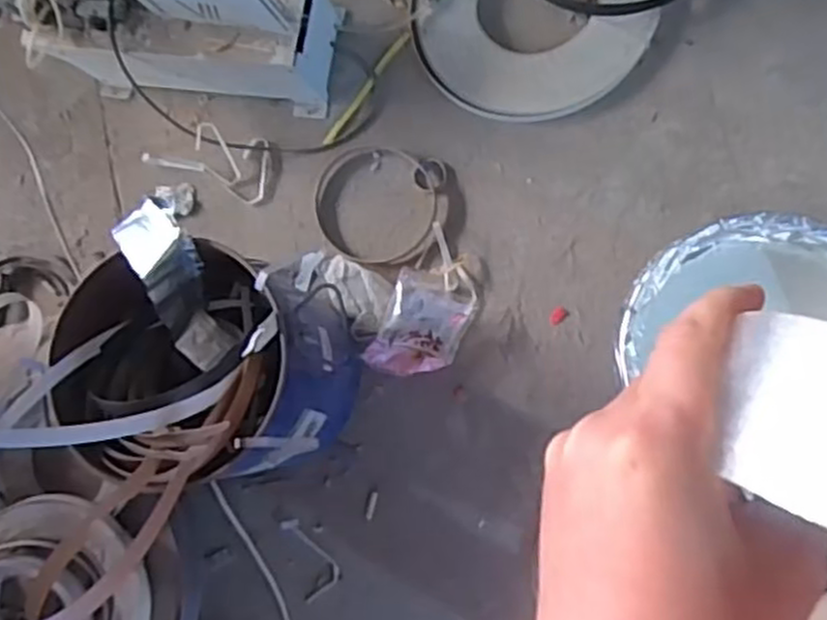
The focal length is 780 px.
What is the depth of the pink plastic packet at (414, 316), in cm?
121.2
